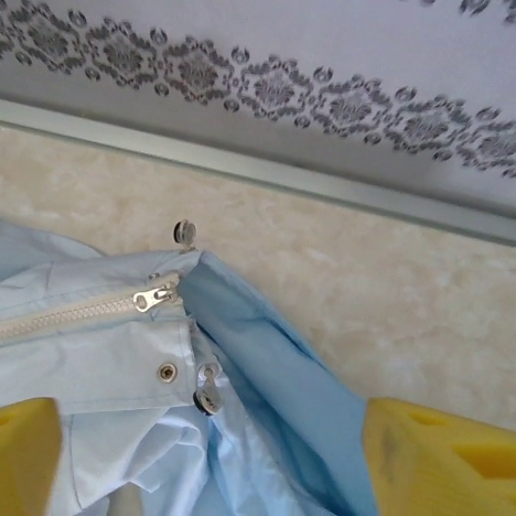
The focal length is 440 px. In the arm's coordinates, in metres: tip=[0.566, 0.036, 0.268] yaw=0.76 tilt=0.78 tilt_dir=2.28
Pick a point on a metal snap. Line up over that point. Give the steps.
Metal snap: pixel (167, 372)
Going straight down, the gripper lands at: (197, 410)
Offset right in the image ≈ -0.017 m
Offset up in the image ≈ 0.020 m
Image right, in the arm's axes = (cos(yaw), sin(yaw)) = (cos(0.76), sin(0.76)) = (0.725, 0.689)
Image up, in the arm's axes = (-sin(yaw), cos(yaw)) = (-0.689, 0.725)
Move = offset right · image right + offset up · image up = -0.017 · (0.725, 0.689) + 0.020 · (-0.689, 0.725) = (-0.026, 0.003) m
Target = tip + move = (0.566, 0.036) + (-0.026, 0.003) = (0.540, 0.039) m
Distance to move = √((-0.026)² + 0.003²) = 0.026 m
Lined up before moving (within 0.02 m)? 0.026 ≥ 0.02, so no
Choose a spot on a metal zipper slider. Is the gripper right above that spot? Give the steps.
Metal zipper slider: pixel (147, 300)
Going straight down, the gripper lands at: (197, 410)
Offset right in the image ≈ -0.029 m
Offset up in the image ≈ 0.061 m
Image right, in the arm's axes = (cos(yaw), sin(yaw)) = (cos(0.76), sin(0.76)) = (0.725, 0.689)
Image up, in the arm's axes = (-sin(yaw), cos(yaw)) = (-0.689, 0.725)
Move = offset right · image right + offset up · image up = -0.029 · (0.725, 0.689) + 0.061 · (-0.689, 0.725) = (-0.063, 0.024) m
Target = tip + move = (0.566, 0.036) + (-0.063, 0.024) = (0.503, 0.060) m
Distance to move = √((-0.063)² + 0.024²) = 0.067 m
Lined up (within 0.02 m)? 0.067 ≥ 0.02, so no
